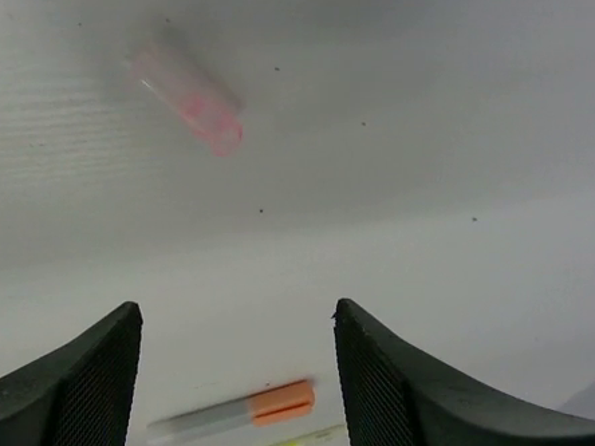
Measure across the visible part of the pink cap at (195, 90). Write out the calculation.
True span ≈ 1.4 cm
Opposite edges: (175, 112), (208, 78)
Span in the image = √((208 − 175)² + (112 − 78)²) = 47 px
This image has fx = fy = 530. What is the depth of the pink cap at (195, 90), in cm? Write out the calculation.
Distance from the camera = focal length × true span / span in the image = 530 × 1.4 / 47 = 15.8 cm
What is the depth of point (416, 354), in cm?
10.0
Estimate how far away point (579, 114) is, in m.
0.196
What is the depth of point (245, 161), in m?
0.180
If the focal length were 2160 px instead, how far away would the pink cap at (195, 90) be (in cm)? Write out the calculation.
Distance from the camera = focal length × true span / span in the image = 2160 × 1.4 / 47 = 64.3 cm
